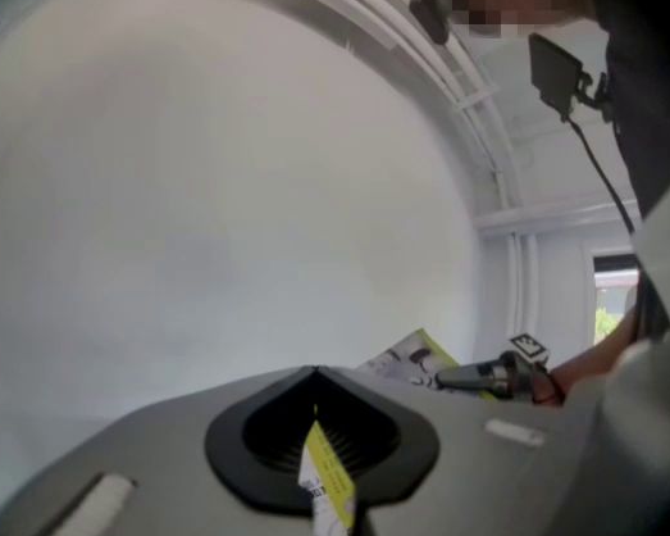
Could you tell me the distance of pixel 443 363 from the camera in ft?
0.880

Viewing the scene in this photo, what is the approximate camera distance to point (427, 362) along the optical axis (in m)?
0.278

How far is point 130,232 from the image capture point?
225 mm

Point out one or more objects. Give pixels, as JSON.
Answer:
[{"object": "narrow yellow-and-white slip", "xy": [331, 491]}]

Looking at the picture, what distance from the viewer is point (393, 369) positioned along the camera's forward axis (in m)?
0.276
